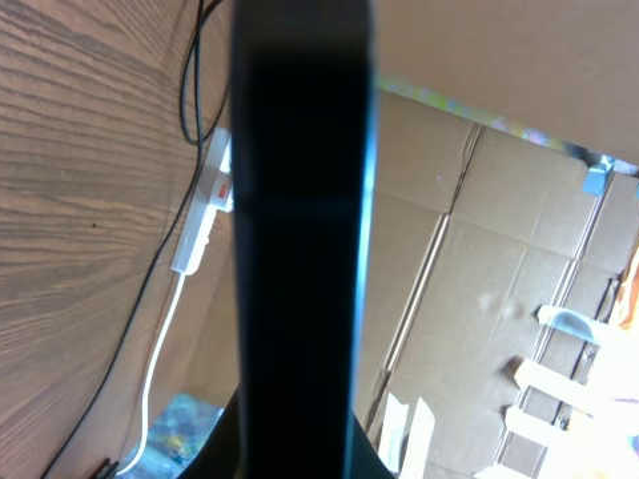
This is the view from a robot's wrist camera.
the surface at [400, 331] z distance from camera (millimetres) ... 1012
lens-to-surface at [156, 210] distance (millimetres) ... 463
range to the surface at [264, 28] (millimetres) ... 42
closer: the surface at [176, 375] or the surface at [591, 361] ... surface at [176, 375]
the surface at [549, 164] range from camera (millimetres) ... 994
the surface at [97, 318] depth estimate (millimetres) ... 404
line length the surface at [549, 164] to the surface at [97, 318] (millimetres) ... 968
